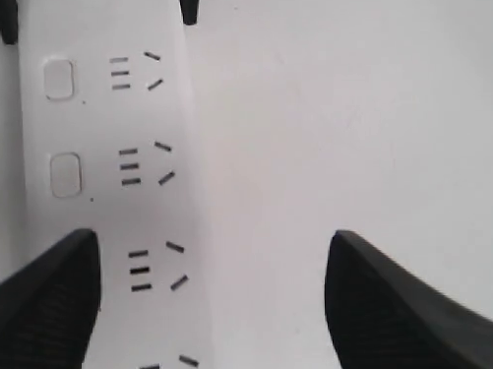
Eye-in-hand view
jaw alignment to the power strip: 1.6 in to the left, then 0.1 in up
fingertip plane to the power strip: 3.3 in
